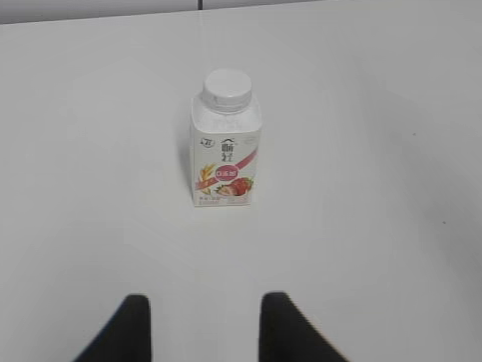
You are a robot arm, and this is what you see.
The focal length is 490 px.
distance left right from fingers to the cap at pixel (228, 87)? Answer in centimetres. Tell me briefly. If something is missing from the image, reply unknown. Approximately 2.0 centimeters right.
Locate the bottle and estimate the distance from the camera (centimetres). If something is missing from the image, reply unknown. (226, 147), 38.7 centimeters
